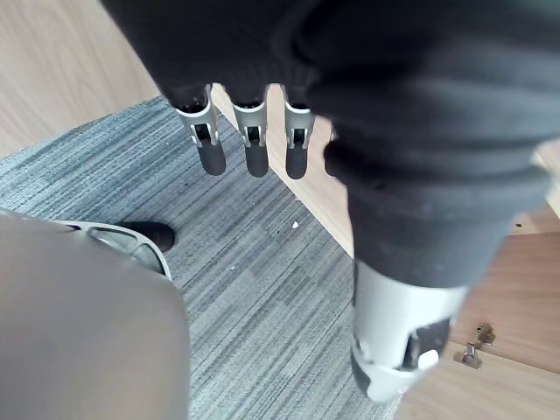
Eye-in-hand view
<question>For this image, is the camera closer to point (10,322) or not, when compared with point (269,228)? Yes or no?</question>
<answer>yes</answer>
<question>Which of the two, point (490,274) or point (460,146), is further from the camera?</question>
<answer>point (490,274)</answer>
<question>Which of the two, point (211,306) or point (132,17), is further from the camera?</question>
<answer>point (211,306)</answer>
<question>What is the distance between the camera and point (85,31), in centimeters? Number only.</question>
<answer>33.2</answer>
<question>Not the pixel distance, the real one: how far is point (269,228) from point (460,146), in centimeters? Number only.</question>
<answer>59.9</answer>
